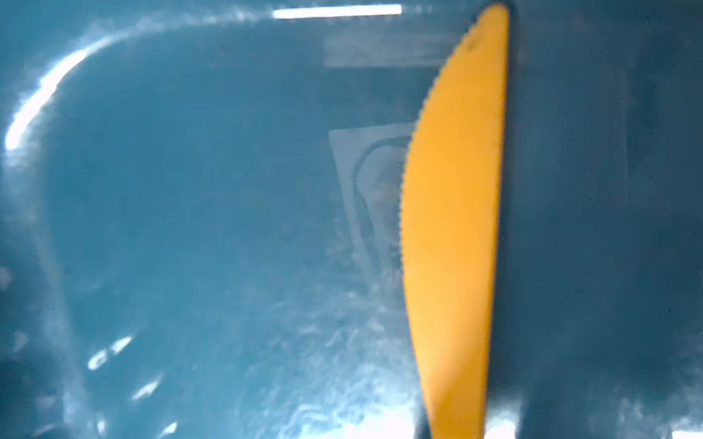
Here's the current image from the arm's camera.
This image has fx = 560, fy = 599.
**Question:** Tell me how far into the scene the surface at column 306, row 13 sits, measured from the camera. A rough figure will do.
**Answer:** 8 centimetres

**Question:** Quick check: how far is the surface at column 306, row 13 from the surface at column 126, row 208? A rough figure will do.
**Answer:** 4 centimetres

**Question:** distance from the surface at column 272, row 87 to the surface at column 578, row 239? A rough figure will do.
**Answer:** 5 centimetres

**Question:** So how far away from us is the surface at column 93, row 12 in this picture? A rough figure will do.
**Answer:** 8 centimetres

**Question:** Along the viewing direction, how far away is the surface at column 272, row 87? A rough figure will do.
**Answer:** 8 centimetres

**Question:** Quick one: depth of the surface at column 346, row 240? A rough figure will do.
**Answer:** 9 centimetres

